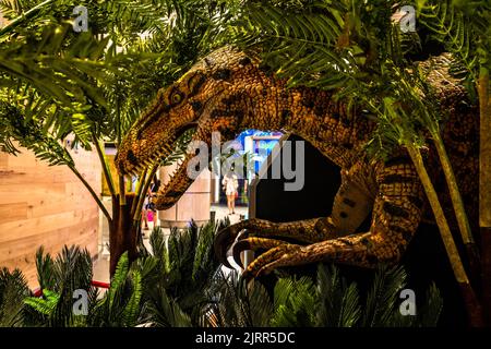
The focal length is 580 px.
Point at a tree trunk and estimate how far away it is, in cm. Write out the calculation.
Location: (448, 242)
Edge pixels: (411, 144), (479, 325)
Span in the image = sqrt((479 - 411)^2 + (325 - 144)^2) = 193 px
Physical span ≈ 141.9 cm
Depth = focal length * physical span / span in the image = 580 * 141.9 / 193 = 426.4 cm
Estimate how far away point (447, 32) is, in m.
3.782
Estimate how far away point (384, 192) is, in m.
4.768
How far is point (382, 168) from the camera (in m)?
4.864
